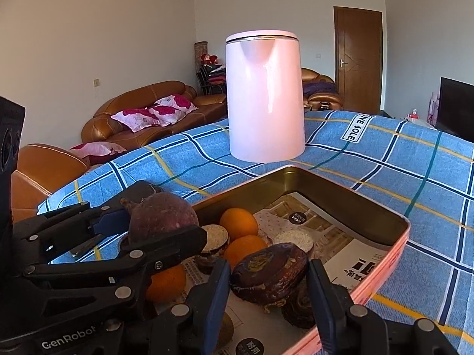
### A laser rangefinder at the camera fires one pulse that strikes both the orange at pixel (239, 222) and the large round purple-brown fruit at pixel (269, 273). Does the reflection off the orange at pixel (239, 222) come back later?
yes

### After exchanging the positions of the orange at pixel (239, 222) and the large round purple-brown fruit at pixel (269, 273), would the camera see the large round purple-brown fruit at pixel (269, 273) as the more distant of the two?
yes

